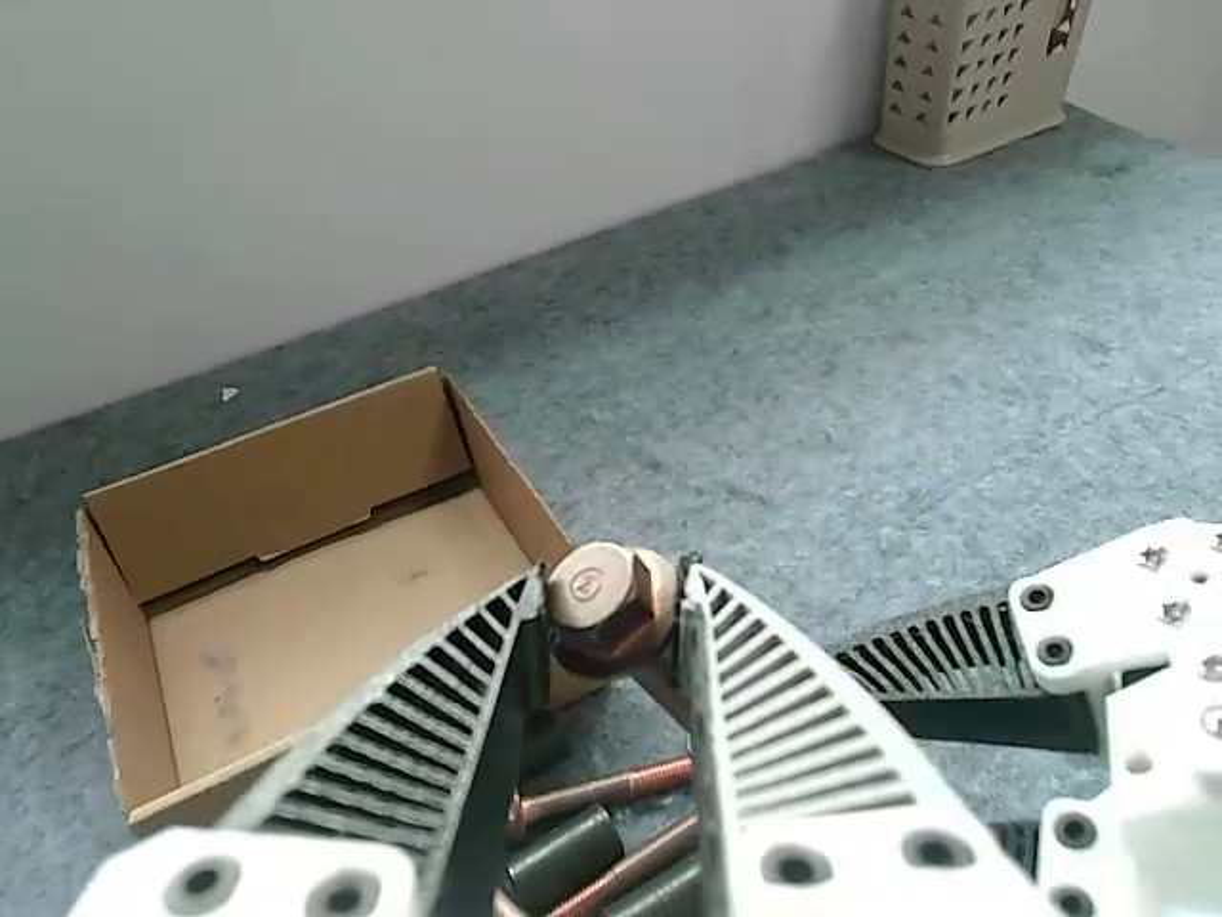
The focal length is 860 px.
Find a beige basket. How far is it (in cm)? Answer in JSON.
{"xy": [974, 79], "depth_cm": 58.0}
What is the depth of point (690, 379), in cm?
45.2
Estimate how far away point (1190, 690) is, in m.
0.116
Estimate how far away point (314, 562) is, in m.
0.370
